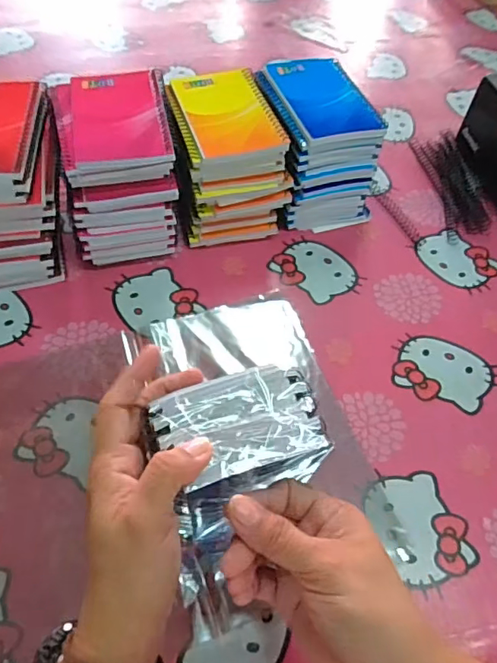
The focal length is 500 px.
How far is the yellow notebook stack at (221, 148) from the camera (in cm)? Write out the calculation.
Edge pixels: (221, 72), (244, 242)
Physical size ≈ 17.8 cm
Size in the image = √((244 - 221)² + (242 - 72)²) = 172 px
Depth = focal length × physical size / size in the image = 500 × 17.8 / 172 = 51.7 cm
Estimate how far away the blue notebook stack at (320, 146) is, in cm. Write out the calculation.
Edge pixels: (320, 59), (320, 231)
Physical size ≈ 18.7 cm
Size in the image = 231 - 59 = 172 px
Depth = focal length × physical size / size in the image = 500 × 18.7 / 172 = 54.4 cm
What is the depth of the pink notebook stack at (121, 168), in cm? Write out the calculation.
Edge pixels: (104, 74), (135, 260)
Physical size ≈ 18.5 cm
Size in the image = √((135 - 104)² + (260 - 74)²) = 189 px
Depth = focal length × physical size / size in the image = 500 × 18.5 / 189 = 48.9 cm
